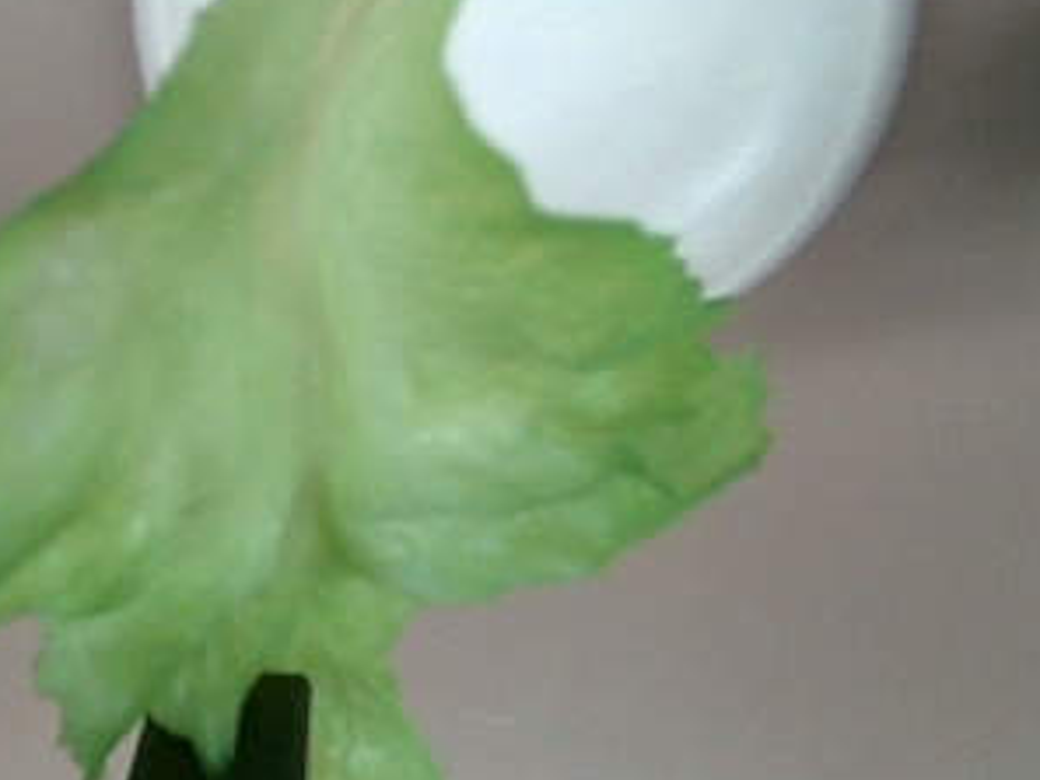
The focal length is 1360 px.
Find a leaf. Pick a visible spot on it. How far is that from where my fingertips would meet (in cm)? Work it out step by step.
Where the fingertips would meet: pixel (237, 757), depth: about 16.4 cm
Leaf: pixel (292, 383), depth: about 14.3 cm
Forward = object depth - fingertip depth = 14.3 - 16.4 = -2.1 cm
Right of the fingertips: about 0.7 cm
Down from the fingertips: about -4.7 cm
Distance = sqrt(forward^2 + right^2 + down^2) = sqrt((-2.1)^2 + 0.7^2 + (-4.7)^2) = 5.2 cm
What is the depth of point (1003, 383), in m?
0.409
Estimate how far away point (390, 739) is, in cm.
14.8
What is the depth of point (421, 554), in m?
0.147
